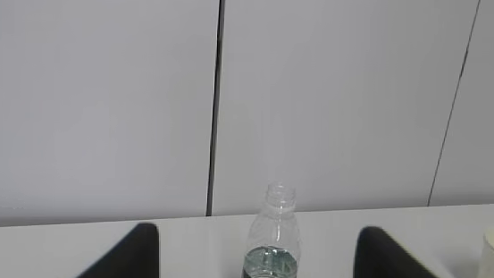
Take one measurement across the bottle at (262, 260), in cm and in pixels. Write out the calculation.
Actual span ≈ 5.5 cm
Edge pixels: (244, 258), (297, 266)
Span in the image = √((297 - 244)² + (266 - 258)²) = 54 px
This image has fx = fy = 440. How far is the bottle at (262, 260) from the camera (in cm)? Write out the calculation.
Depth = focal length · actual span / span in the image = 440 · 5.5 / 54 = 44.8 cm
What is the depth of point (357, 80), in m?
0.665
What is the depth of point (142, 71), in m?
0.586
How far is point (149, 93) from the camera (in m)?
0.600
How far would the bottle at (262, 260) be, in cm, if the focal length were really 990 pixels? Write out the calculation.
Depth = focal length · actual span / span in the image = 990 · 5.5 / 54 = 100.8 cm
